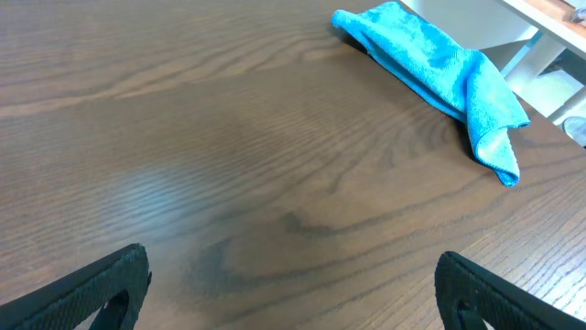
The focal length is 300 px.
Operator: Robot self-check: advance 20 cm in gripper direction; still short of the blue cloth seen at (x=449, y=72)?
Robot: Yes
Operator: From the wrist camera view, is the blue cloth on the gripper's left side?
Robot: No
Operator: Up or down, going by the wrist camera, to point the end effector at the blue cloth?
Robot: Up
